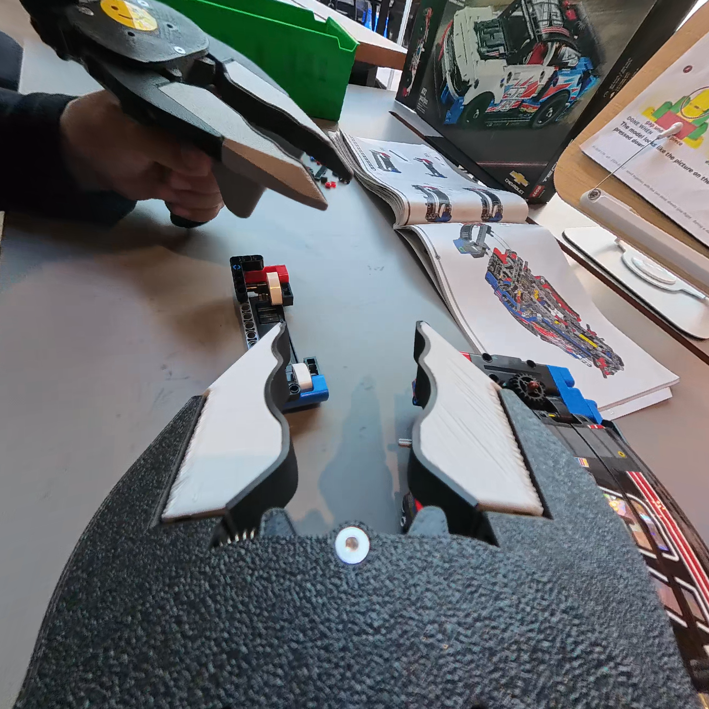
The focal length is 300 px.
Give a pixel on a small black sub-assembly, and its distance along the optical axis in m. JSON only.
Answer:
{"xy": [264, 276], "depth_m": 0.229}

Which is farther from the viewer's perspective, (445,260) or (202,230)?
(445,260)

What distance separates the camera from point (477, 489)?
0.213 ft

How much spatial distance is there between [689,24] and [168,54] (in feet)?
1.697

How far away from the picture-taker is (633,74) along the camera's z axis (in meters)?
0.377

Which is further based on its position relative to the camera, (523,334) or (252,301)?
(523,334)

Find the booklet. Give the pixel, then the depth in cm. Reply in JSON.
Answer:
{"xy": [517, 307], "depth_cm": 30.3}

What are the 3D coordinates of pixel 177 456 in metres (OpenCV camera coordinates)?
(-0.042, 0.025, 0.071)

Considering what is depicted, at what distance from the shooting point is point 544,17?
0.419 meters

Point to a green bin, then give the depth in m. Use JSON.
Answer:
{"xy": [276, 50], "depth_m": 0.428}

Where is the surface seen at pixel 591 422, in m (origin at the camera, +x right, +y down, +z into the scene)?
(0.130, 0.037, 0.163)

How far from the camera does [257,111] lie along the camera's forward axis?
196 millimetres

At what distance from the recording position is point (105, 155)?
0.206 metres

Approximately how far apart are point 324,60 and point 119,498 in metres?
0.612

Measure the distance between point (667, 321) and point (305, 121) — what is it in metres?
0.463

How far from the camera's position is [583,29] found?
15.11 inches

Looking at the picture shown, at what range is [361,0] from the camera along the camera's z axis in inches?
111.97

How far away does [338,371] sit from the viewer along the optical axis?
0.704ft

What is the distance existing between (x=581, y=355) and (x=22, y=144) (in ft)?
1.566

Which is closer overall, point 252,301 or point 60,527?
point 60,527
